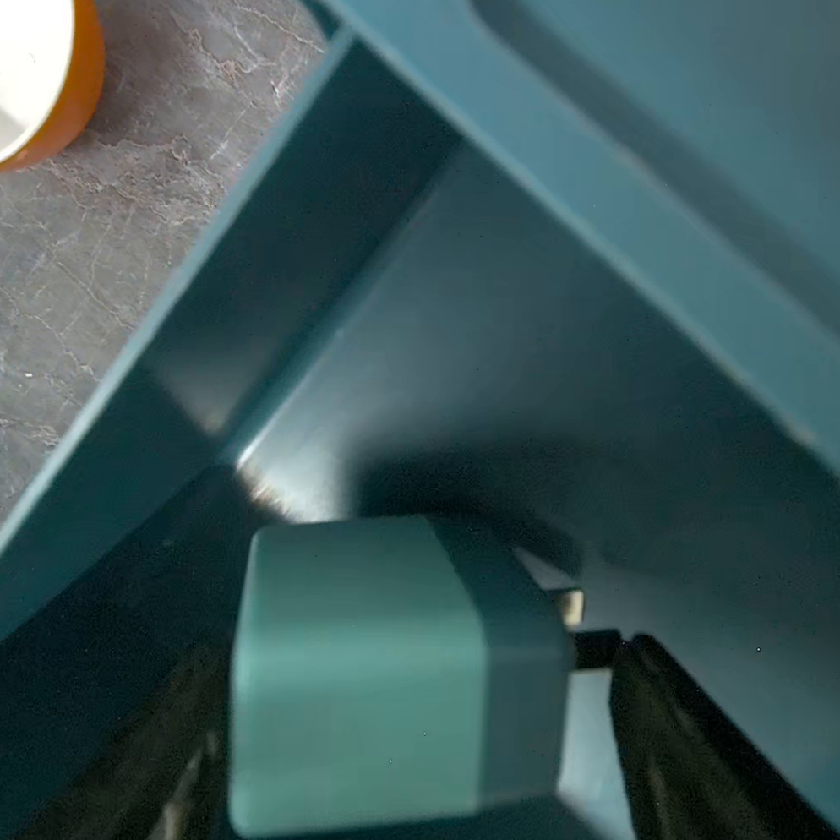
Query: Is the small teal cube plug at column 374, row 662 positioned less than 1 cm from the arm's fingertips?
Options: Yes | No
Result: No
